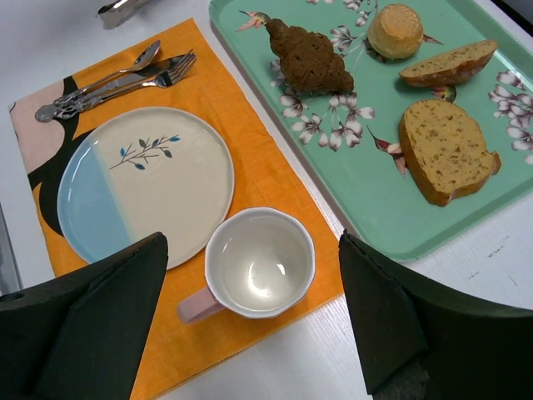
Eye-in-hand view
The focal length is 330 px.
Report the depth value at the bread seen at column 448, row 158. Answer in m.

0.347m

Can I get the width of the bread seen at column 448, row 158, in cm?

8.8cm

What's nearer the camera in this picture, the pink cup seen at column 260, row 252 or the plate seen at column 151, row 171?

the pink cup

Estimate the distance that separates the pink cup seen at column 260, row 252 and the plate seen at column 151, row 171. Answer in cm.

16.9cm

